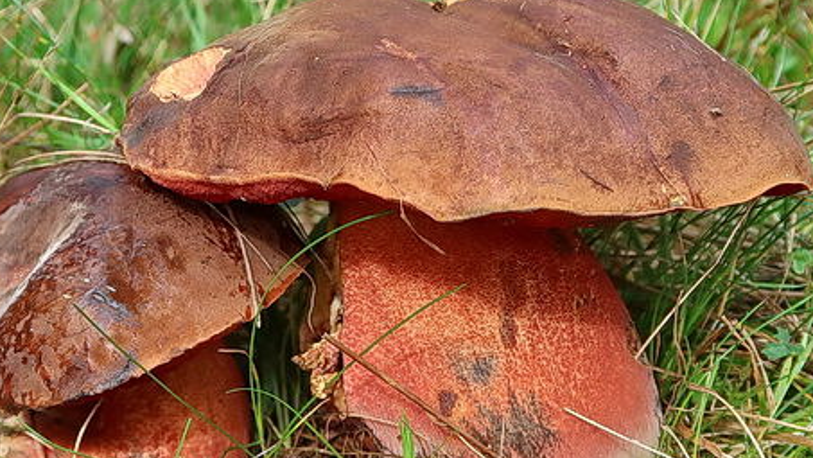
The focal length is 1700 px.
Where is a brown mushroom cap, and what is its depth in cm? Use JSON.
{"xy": [467, 112], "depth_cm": 33.4}
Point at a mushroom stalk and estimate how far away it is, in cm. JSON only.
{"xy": [492, 352], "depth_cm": 37.0}
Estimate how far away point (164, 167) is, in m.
0.36
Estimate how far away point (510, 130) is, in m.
0.33
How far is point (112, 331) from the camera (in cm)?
35.9
